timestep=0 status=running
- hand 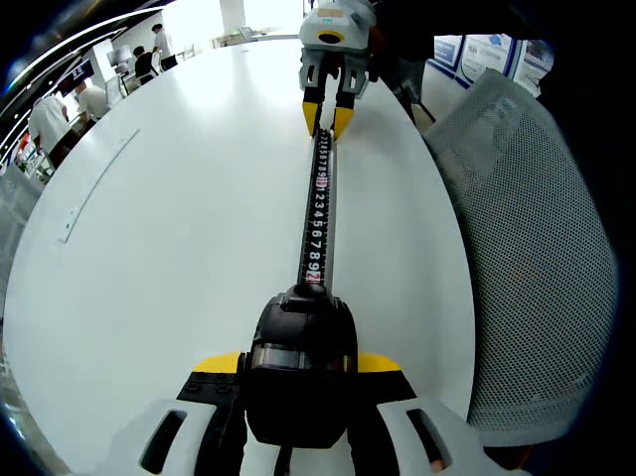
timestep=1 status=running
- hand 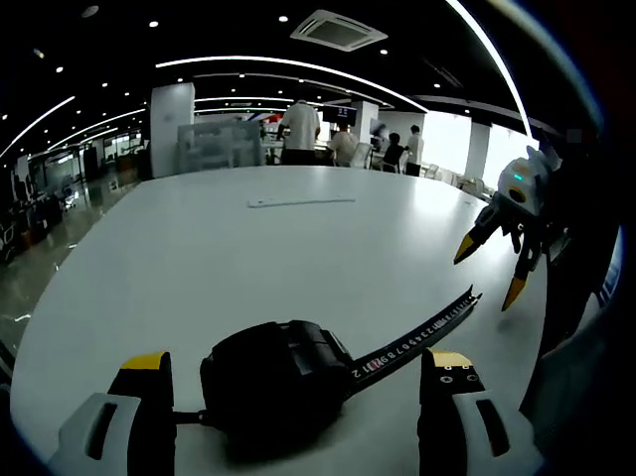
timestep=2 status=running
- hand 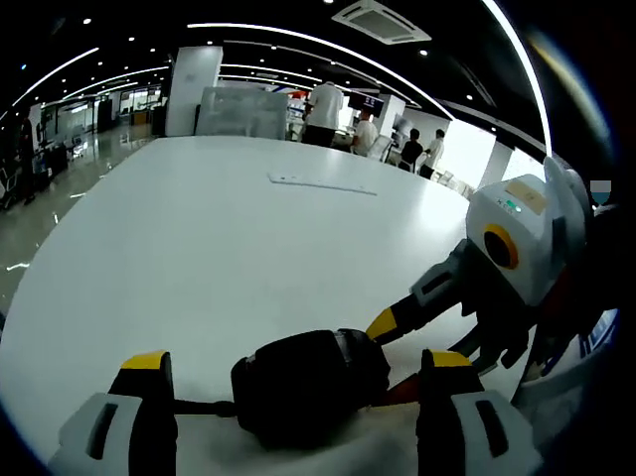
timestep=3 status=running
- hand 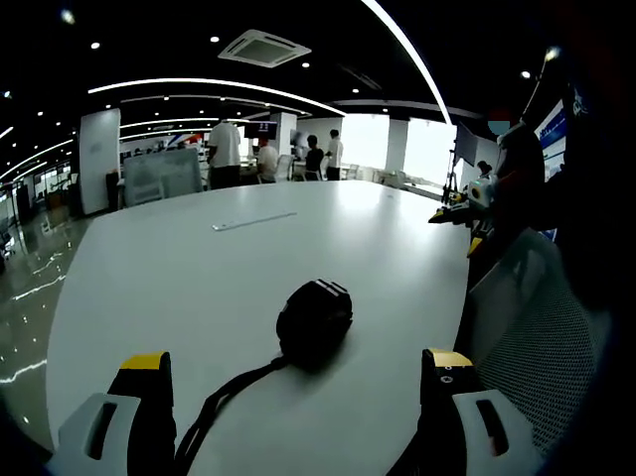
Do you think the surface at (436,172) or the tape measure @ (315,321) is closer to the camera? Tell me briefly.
The tape measure @ (315,321).

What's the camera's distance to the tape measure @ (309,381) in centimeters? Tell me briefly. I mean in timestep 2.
6.4cm or so.

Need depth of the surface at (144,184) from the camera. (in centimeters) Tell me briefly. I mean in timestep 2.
It's roughly 30.7cm from the lens.

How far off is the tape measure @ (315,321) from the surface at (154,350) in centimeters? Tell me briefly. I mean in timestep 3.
Somewhere around 20.0cm.

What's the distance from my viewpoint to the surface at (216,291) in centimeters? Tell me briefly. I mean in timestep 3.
Maybe 29.9cm.

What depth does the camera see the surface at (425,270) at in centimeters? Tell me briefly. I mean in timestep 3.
I'd say 40.9cm.

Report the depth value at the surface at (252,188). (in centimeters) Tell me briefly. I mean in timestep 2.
Its depth is about 36.6cm.

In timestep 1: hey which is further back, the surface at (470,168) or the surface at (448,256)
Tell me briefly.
That would be the surface at (470,168).

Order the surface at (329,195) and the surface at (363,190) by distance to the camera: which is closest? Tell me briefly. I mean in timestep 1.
It's the surface at (329,195).

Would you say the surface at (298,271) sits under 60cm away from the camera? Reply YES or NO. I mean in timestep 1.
YES

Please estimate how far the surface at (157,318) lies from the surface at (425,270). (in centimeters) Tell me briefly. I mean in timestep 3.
It comes to 50.5cm.

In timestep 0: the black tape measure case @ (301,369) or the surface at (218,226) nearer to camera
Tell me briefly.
It looks like the black tape measure case @ (301,369) is nearer.

